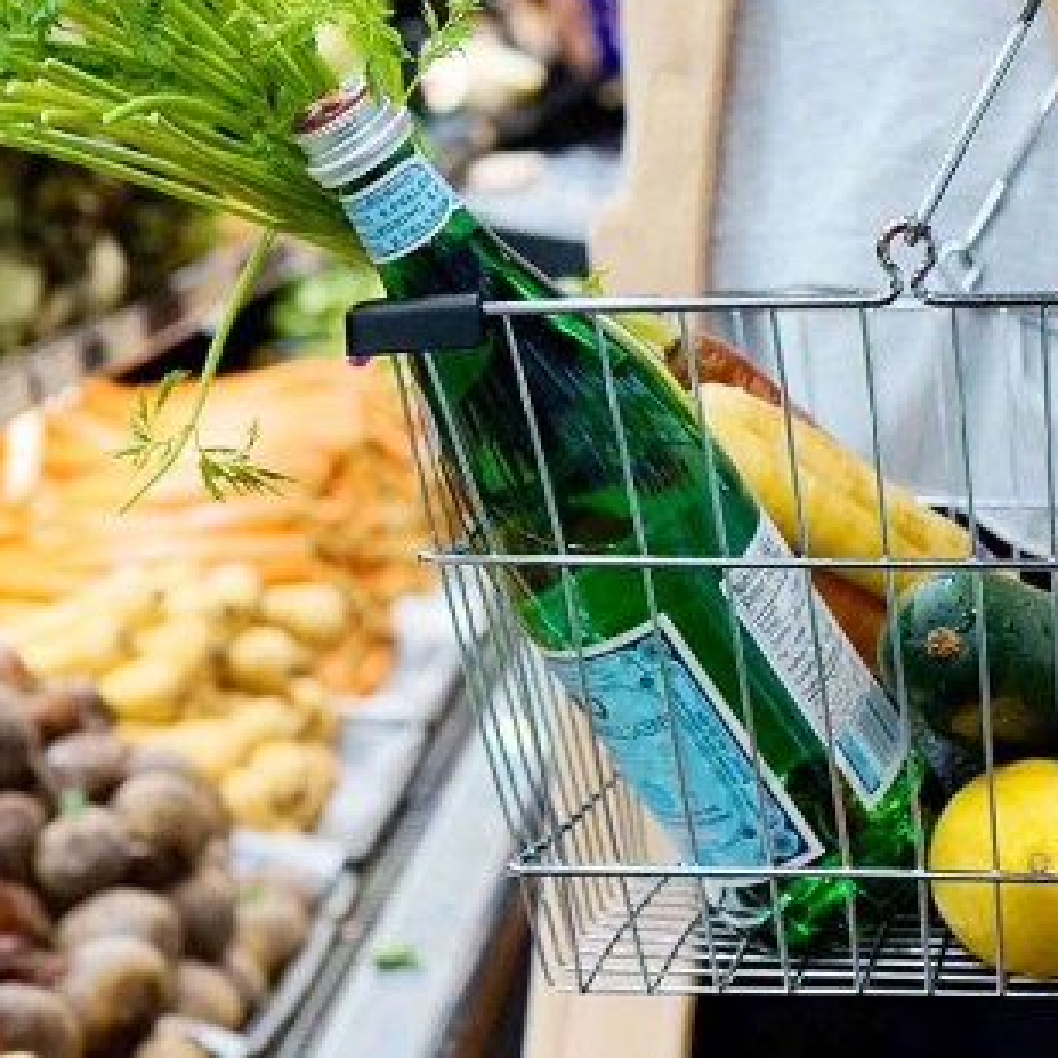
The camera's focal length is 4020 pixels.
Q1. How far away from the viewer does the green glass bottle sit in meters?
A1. Roughly 1.213 m.

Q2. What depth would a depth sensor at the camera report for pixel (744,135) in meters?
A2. Roughly 1.653 m.

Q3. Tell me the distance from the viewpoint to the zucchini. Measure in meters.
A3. Roughly 1.173 m.

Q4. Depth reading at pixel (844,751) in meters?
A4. Roughly 1.158 m.

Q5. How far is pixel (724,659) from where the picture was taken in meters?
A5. Roughly 1.168 m.

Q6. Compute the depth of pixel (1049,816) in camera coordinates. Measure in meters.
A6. Roughly 1.147 m.

